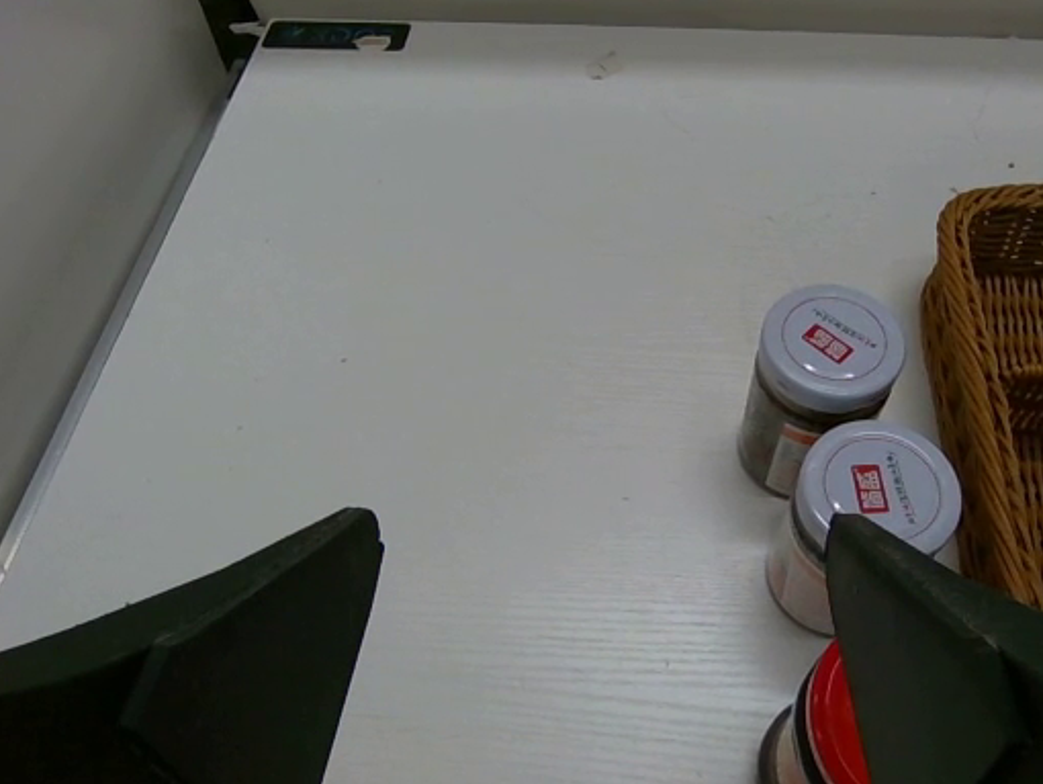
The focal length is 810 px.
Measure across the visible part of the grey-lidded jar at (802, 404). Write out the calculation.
Real size ≈ 10.4 cm
Opposite edges: (763, 484), (859, 292)
Apparent size = √((859 − 763)² + (484 − 292)²) = 215 px
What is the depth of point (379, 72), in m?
0.591
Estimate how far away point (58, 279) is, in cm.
49.7
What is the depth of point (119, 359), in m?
0.461
